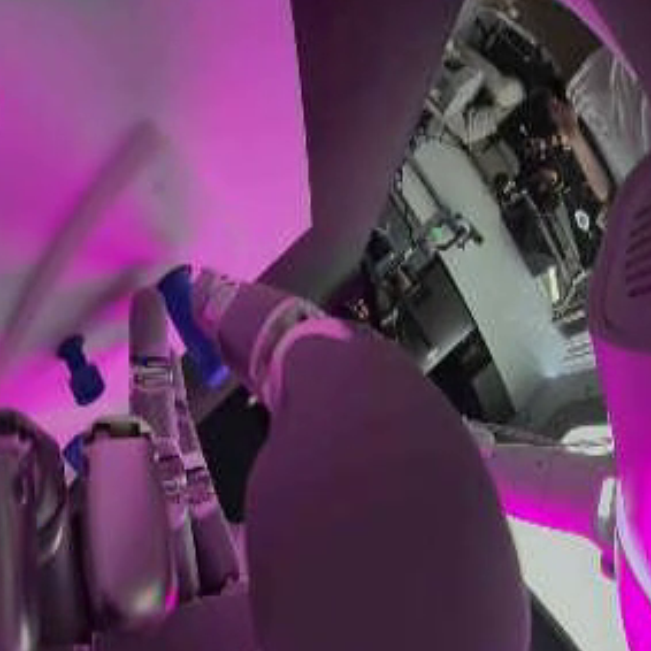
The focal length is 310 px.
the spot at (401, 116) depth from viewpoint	20.9 centimetres
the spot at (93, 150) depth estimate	6.2 centimetres
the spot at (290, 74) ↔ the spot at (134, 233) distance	7.2 centimetres
